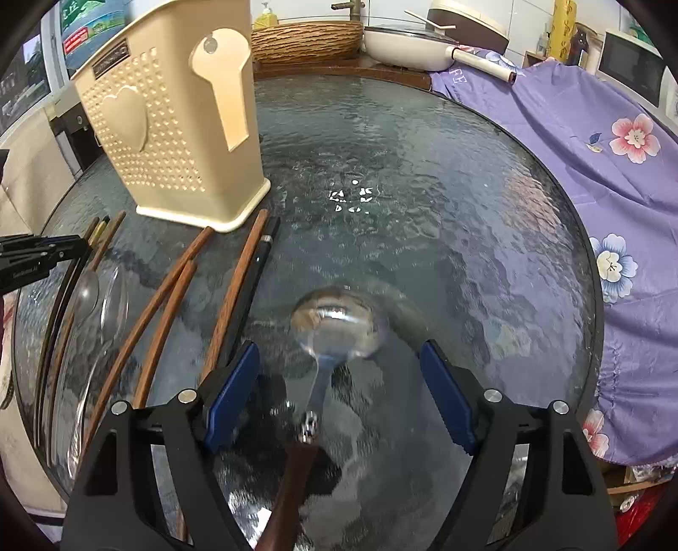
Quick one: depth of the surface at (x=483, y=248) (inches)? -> 6.6 in
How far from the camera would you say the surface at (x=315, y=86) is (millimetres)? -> 408 mm
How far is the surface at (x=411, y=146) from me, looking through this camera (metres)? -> 0.252 m
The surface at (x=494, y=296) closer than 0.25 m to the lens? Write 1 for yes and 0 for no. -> 1
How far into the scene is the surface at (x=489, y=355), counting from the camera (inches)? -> 4.8 in
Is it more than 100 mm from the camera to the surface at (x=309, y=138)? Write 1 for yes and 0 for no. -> 1
